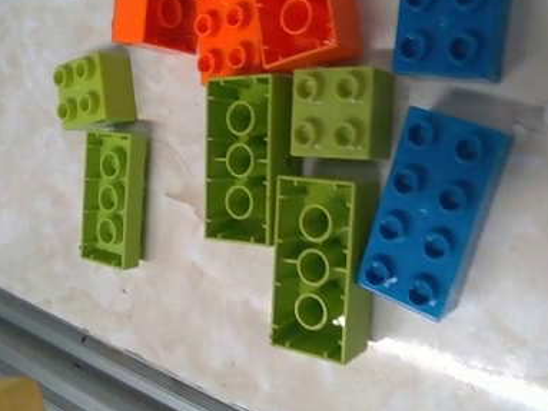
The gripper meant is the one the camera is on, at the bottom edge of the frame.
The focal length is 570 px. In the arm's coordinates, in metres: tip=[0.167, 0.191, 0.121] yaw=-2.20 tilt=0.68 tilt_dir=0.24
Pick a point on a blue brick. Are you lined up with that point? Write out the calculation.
Blue brick: pixel (452, 20)
Spot straight below the gripper: (495, 288)
Error right in the picture ≈ -0.008 m
Error up in the picture ≈ 0.086 m
Picture right, in the arm's axes = (cos(yaw), sin(yaw)) = (cos(-2.20), sin(-2.20)) = (-0.589, -0.808)
Picture up, in the arm's axes = (-sin(yaw), cos(yaw)) = (0.808, -0.589)
Move = error right · picture right + error up · picture up = -0.008 · (-0.589, -0.808) + 0.086 · (0.808, -0.589) = (0.074, -0.044) m
New position = tip + move = (0.167, 0.191) + (0.074, -0.044) = (0.241, 0.147) m
Length of the move = √(0.074² + (-0.044)²) = 0.086 m
Lined up (within 0.02 m)? 0.086 ≥ 0.02, so no
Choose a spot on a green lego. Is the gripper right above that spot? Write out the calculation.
Green lego: pixel (322, 314)
Spot straight below the gripper: (495, 288)
Error right in the picture ≈ -0.058 m
Error up in the picture ≈ -0.012 m
Picture right, in the arm's axes = (cos(yaw), sin(yaw)) = (cos(-2.20), sin(-2.20)) = (-0.589, -0.808)
Picture up, in the arm's axes = (-sin(yaw), cos(yaw)) = (0.808, -0.589)
Move = error right · picture right + error up · picture up = -0.058 · (-0.589, -0.808) + (-0.012) · (0.808, -0.589) = (0.024, 0.054) m
New position = tip + move = (0.167, 0.191) + (0.024, 0.054) = (0.191, 0.245) m
Length of the move = √(0.024² + 0.054²) = 0.059 m
Lined up (within 0.02 m)? 0.059 ≥ 0.02, so no
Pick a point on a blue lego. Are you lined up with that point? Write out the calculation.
Blue lego: pixel (449, 161)
Spot straight below the gripper: (495, 288)
Error right in the picture ≈ -0.009 m
Error up in the picture ≈ 0.043 m
Picture right, in the arm's axes = (cos(yaw), sin(yaw)) = (cos(-2.20), sin(-2.20)) = (-0.589, -0.808)
Picture up, in the arm's axes = (-sin(yaw), cos(yaw)) = (0.808, -0.589)
Move = error right · picture right + error up · picture up = -0.009 · (-0.589, -0.808) + 0.043 · (0.808, -0.589) = (0.040, -0.018) m
New position = tip + move = (0.167, 0.191) + (0.040, -0.018) = (0.207, 0.173) m
Length of the move = √(0.040² + (-0.018)²) = 0.044 m
Lined up (within 0.02 m)? 0.044 ≥ 0.02, so no
